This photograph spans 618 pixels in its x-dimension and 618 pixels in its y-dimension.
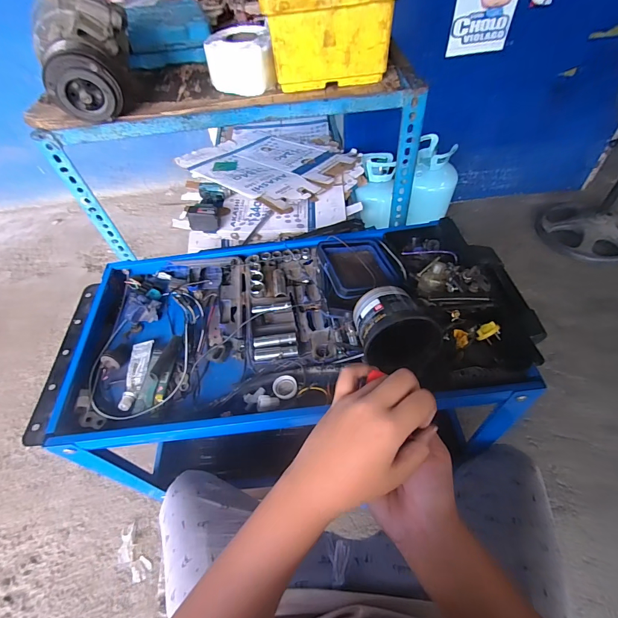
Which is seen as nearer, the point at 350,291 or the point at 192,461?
the point at 350,291

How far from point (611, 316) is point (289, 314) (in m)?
1.494

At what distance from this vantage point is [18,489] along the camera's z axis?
1110 mm

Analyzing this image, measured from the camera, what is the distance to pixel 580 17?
3.965ft

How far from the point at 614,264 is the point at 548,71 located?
781 millimetres

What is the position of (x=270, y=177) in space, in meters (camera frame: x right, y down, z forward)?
(-0.154, -0.511, 1.385)

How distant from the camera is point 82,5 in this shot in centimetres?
47.4

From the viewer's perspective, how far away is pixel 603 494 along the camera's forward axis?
0.984 meters

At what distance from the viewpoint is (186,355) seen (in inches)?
20.97

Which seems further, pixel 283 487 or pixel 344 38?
pixel 344 38

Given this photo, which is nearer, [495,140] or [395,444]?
[395,444]

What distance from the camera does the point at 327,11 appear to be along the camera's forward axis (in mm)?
491

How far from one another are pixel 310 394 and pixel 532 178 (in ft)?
5.711

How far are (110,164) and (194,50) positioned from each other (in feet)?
5.680

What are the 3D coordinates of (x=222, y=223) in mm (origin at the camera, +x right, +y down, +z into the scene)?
(-329, -315, 1313)

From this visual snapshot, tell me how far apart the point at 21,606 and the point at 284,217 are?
1451 millimetres

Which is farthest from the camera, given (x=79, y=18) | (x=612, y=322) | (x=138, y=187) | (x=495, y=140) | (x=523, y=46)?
(x=138, y=187)

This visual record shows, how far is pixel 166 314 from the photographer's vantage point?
596 mm

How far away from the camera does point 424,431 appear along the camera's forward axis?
0.296m

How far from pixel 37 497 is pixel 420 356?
135.0 cm

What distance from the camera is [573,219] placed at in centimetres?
152.6

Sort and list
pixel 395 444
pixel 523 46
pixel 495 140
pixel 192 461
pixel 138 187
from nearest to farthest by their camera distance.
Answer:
pixel 395 444, pixel 192 461, pixel 523 46, pixel 495 140, pixel 138 187

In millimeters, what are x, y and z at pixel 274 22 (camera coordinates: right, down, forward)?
(-48, -394, 500)
